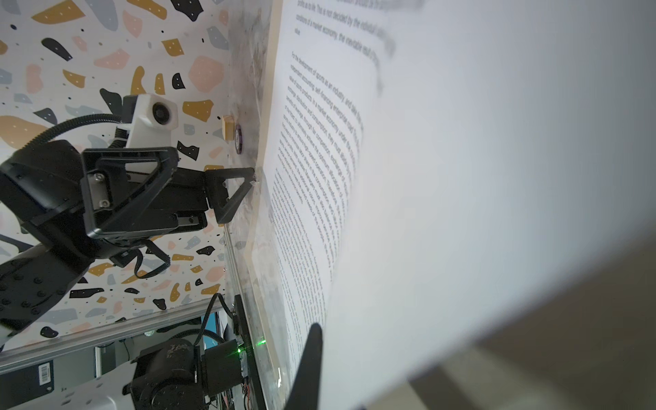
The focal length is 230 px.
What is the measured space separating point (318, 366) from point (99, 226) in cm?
20.1

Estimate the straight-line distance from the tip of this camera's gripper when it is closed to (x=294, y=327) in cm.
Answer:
11.4

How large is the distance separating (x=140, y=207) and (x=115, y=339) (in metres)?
0.671

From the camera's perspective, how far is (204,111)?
0.458m

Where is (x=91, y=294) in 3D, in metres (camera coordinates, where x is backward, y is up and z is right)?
(-0.546, -0.203, -0.554)

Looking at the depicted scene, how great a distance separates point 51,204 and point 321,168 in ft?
0.973

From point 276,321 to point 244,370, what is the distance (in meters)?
0.193

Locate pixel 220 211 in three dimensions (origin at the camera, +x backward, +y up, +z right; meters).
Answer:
(-0.281, -0.010, -0.126)

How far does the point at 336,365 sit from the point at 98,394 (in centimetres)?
39.3

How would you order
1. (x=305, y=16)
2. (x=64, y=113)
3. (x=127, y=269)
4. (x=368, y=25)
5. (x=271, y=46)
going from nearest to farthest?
(x=368, y=25)
(x=305, y=16)
(x=271, y=46)
(x=64, y=113)
(x=127, y=269)

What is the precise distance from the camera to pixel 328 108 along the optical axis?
0.117 metres

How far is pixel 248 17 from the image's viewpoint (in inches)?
9.67

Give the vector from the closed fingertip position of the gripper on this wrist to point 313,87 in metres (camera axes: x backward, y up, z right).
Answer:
(-0.037, 0.112, -0.005)

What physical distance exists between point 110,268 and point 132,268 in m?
0.040

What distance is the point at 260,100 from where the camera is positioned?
0.231m

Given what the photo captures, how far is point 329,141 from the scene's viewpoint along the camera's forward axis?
4.69 inches

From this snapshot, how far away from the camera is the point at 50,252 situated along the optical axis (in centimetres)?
23.4

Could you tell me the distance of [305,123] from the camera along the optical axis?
14.5 centimetres

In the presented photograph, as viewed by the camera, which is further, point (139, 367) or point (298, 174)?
point (139, 367)

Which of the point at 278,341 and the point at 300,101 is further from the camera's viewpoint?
the point at 278,341

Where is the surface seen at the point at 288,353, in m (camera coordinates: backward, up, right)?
(-0.214, -0.131, -0.033)

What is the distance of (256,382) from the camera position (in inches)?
13.15

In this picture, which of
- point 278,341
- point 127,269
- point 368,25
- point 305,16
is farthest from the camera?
point 127,269

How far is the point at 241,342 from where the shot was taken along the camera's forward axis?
0.383 m

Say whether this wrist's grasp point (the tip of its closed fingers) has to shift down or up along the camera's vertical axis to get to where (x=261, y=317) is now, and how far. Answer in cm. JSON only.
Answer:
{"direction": "down", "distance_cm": 9.0}

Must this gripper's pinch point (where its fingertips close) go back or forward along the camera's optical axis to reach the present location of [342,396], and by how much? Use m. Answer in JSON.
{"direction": "back", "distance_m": 0.035}

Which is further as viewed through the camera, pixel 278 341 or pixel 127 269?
pixel 127 269
